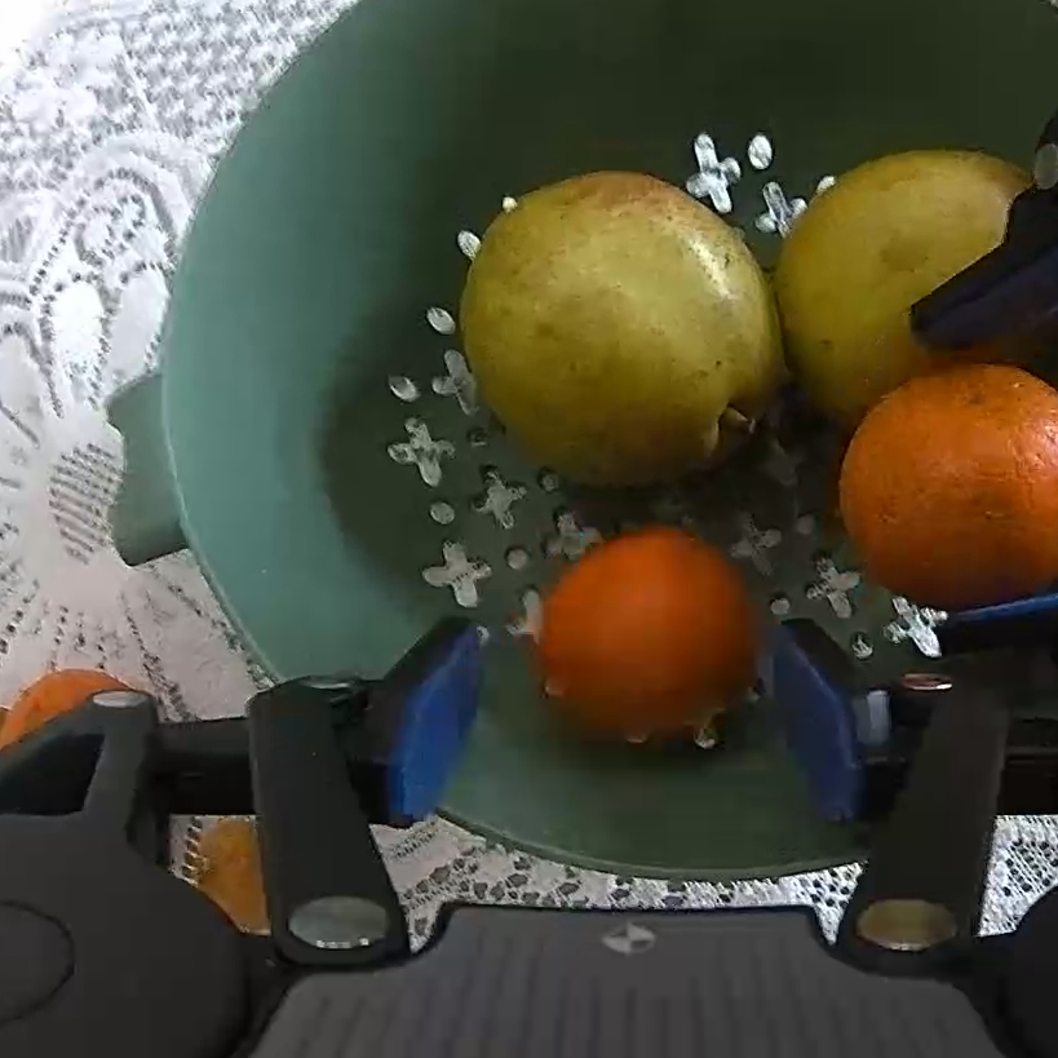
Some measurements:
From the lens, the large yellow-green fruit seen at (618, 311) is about 0.18 metres away.
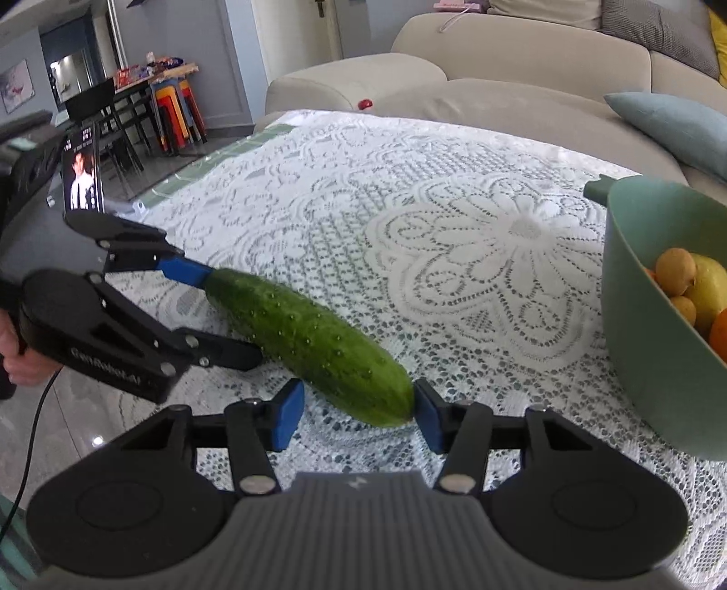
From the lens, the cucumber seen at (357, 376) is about 0.12 metres away.
